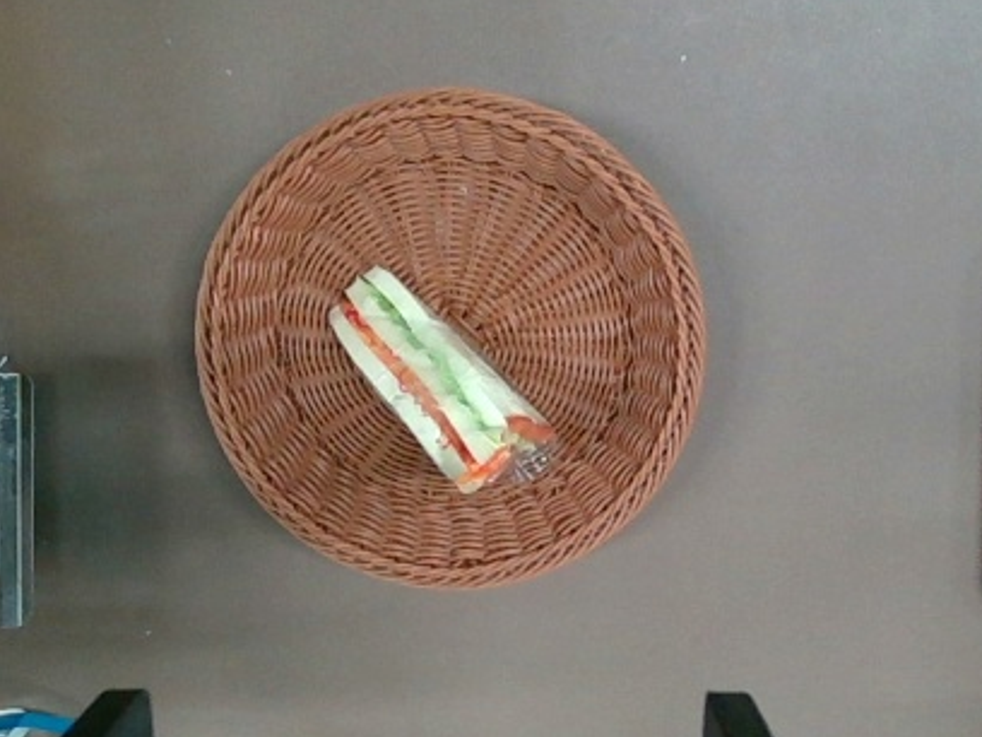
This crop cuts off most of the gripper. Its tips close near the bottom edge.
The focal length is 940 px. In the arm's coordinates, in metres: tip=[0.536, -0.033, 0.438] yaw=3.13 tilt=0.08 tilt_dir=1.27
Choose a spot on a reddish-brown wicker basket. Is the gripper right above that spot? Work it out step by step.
Reddish-brown wicker basket: at (506, 213)
Going straight down, the gripper lands at: (495, 328)
Gap right in the image: about 0.007 m
Gap up in the image: about 0.069 m
Image right, in the arm's axes = (cos(yaw), sin(yaw)) = (cos(3.13), sin(3.13)) = (-1.000, 0.012)
Image up, in the arm's axes = (-sin(yaw), cos(yaw)) = (-0.012, -1.000)
Move = gap right * image right + gap up * image up = 0.007 * (-1.000, 0.012) + 0.069 * (-0.012, -1.000) = (-0.008, -0.069) m
Goal = tip + move = (0.536, -0.033) + (-0.008, -0.069) = (0.528, -0.102) m
Length of the move = sqrt((-0.008)^2 + (-0.069)^2) = 0.069 m
Lined up (within 0.02 m)? 0.069 >= 0.02, so no
